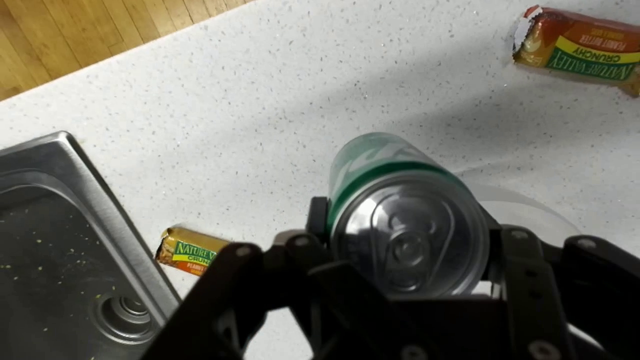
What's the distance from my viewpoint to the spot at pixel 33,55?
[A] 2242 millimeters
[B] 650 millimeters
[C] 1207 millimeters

C

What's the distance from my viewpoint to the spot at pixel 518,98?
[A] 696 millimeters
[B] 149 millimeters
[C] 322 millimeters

C

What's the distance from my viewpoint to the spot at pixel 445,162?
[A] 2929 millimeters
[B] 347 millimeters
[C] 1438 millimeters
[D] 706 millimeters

B

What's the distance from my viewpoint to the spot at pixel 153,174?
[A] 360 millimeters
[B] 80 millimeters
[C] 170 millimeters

A

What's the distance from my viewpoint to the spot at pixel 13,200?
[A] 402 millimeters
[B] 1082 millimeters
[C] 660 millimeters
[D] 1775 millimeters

A

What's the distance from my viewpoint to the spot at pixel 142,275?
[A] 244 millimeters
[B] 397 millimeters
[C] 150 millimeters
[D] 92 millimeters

B

